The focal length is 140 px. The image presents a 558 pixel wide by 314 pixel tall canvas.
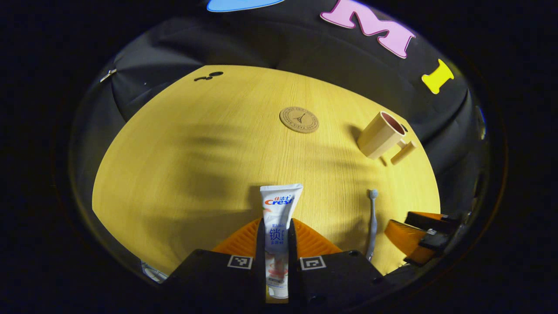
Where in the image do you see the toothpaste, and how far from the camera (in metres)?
(279, 218), 0.124 metres

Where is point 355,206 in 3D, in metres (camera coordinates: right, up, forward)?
(0.134, -0.090, 0.203)

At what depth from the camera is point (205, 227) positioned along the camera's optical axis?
0.147m

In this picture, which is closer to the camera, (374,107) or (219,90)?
(219,90)

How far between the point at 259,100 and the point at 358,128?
0.282 meters

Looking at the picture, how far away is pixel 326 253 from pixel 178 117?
0.350 m

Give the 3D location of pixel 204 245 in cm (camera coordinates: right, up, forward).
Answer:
(-9.7, -12.6, 13.2)

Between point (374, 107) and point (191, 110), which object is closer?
point (191, 110)

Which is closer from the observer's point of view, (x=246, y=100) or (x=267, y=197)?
(x=267, y=197)

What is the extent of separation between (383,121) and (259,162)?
25.4 centimetres

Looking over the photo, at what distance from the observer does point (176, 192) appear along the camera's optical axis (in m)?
0.161

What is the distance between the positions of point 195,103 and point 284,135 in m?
0.234

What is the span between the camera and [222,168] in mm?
200

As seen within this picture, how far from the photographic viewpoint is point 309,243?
0.291ft

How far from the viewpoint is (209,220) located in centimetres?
15.4

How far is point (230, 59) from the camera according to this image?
1.306ft

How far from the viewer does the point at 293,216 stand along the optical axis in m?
0.180

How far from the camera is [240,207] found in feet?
0.571
